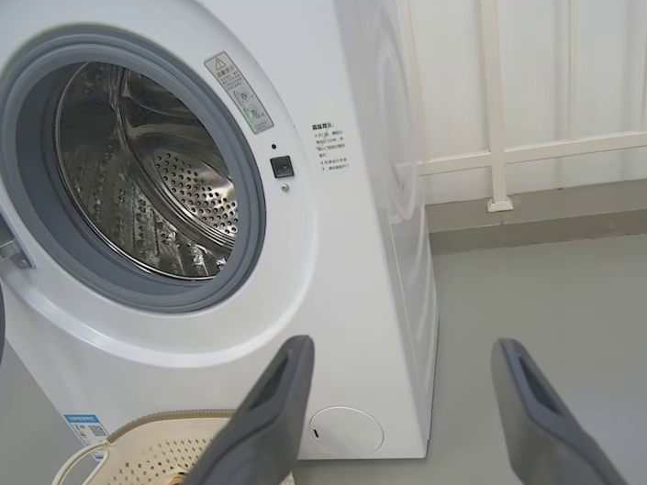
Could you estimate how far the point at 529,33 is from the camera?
1.130 meters

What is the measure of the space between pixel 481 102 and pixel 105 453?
1146 mm

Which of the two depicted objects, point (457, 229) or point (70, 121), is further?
point (457, 229)

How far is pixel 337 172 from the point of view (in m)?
0.470

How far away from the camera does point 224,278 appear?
584 mm

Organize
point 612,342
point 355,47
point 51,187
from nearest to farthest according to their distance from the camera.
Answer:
point 355,47
point 51,187
point 612,342

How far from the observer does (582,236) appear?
114.8 cm

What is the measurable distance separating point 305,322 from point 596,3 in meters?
1.091

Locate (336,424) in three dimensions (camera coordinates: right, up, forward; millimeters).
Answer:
(18, -255, 622)

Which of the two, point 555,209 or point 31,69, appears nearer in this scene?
point 31,69

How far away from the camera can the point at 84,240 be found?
0.646 meters

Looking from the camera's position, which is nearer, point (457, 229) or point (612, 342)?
point (612, 342)

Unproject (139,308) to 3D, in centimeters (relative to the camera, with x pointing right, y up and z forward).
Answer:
(-24.3, -9.0, 64.2)

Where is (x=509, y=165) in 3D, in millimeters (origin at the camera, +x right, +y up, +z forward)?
(556, 231, 1313)

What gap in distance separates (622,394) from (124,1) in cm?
82.1

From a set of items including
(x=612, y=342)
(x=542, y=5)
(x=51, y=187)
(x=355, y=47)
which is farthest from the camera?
(x=542, y=5)

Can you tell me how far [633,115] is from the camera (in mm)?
1122

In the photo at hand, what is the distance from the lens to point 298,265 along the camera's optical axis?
54.4cm

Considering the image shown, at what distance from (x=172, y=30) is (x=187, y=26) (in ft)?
0.053

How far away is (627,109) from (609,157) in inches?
5.87

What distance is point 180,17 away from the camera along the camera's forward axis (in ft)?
1.510

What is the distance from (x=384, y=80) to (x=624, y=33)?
889mm

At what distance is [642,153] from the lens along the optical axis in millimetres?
1191
